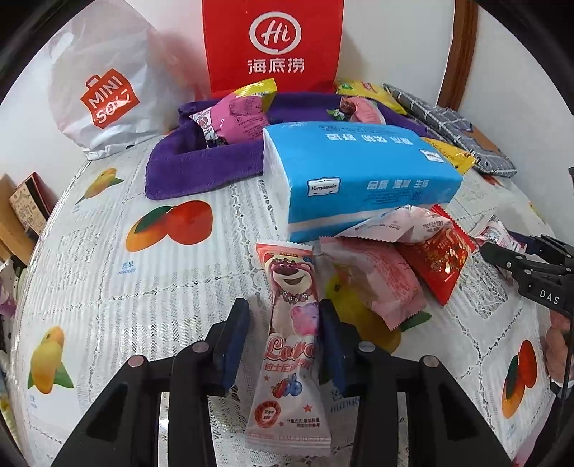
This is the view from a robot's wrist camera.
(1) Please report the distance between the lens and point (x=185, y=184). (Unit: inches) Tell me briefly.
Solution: The camera is separated from point (x=185, y=184) by 7.1 inches.
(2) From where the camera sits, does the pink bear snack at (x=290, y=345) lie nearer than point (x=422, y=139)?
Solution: yes
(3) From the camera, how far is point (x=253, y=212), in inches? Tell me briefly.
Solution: Measured from the camera, point (x=253, y=212) is 6.9 inches away.
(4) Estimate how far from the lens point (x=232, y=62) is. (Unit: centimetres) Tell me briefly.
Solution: Point (x=232, y=62) has a depth from the camera of 25.6 centimetres.
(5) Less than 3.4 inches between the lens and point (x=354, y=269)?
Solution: no
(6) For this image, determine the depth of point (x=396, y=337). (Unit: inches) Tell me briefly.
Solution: From where the picture was taken, point (x=396, y=337) is about 4.3 inches away.
